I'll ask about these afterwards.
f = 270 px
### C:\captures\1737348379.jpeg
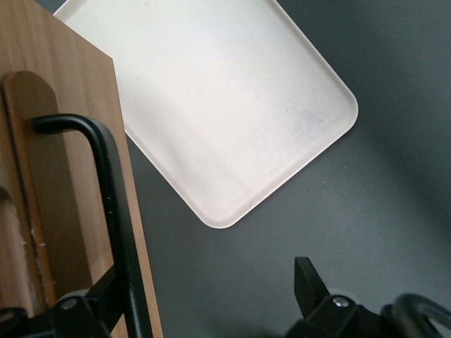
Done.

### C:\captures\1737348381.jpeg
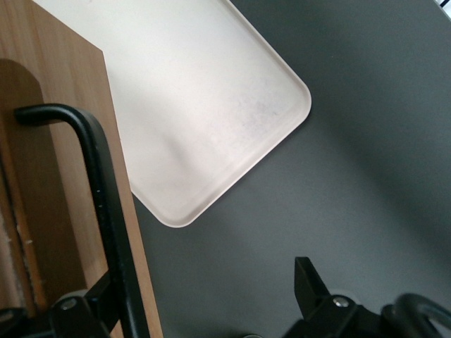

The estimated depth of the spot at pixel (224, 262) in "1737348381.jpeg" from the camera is 0.395 m.
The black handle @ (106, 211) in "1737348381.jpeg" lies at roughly 0.109 m from the camera.
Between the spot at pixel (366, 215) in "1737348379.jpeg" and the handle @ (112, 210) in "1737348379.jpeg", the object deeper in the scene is the spot at pixel (366, 215) in "1737348379.jpeg".
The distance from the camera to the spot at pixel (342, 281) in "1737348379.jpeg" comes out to 0.397 m.
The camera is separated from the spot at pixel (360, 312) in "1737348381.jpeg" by 0.094 m.
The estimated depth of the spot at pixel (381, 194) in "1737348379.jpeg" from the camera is 0.380 m.
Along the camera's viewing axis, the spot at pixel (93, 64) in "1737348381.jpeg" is 0.201 m out.
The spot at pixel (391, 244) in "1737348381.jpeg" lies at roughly 0.378 m from the camera.
